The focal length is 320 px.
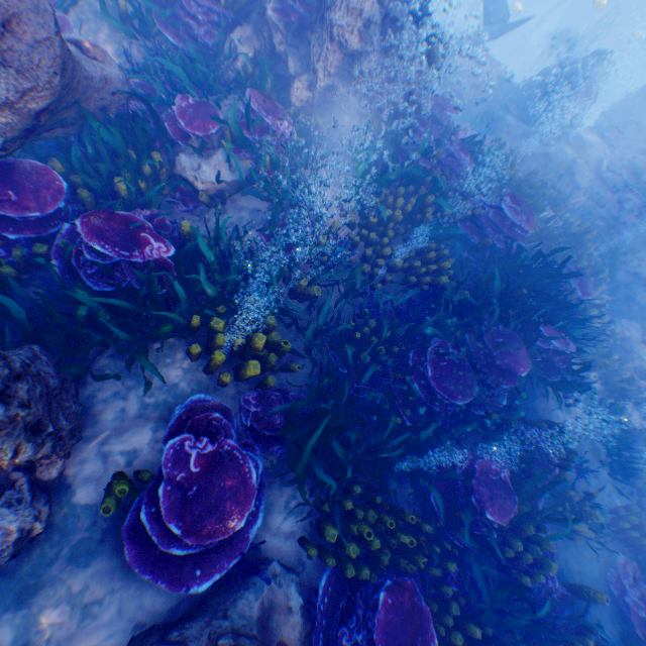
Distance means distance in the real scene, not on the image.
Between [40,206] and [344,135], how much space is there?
18.3ft

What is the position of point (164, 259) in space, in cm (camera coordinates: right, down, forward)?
(-206, -82, 419)

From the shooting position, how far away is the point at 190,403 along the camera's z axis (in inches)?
157

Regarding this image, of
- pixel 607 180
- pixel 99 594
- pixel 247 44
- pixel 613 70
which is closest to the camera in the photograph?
pixel 99 594

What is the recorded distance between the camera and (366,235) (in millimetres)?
5777

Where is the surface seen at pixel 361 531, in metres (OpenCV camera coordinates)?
(0.48, 2.57, 3.99)

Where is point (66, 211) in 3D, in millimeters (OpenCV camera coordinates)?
(-3573, -1551, 4492)

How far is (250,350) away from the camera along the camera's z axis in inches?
171

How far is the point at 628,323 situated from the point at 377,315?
9618mm

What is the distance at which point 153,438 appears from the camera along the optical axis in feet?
12.3

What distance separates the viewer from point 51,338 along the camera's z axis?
11.3ft

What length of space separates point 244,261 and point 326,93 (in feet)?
13.0

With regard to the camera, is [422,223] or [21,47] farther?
[422,223]

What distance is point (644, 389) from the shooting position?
10797mm

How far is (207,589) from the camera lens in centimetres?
366

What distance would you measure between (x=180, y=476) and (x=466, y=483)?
164 inches

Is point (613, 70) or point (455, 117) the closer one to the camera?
point (455, 117)

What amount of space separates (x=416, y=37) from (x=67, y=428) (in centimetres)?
791

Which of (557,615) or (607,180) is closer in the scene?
(557,615)

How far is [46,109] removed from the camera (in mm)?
3721

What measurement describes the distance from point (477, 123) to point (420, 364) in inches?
527

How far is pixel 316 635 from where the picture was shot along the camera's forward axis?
3.79m

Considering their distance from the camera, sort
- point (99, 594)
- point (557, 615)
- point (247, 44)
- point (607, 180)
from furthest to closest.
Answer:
point (607, 180) > point (247, 44) > point (557, 615) > point (99, 594)
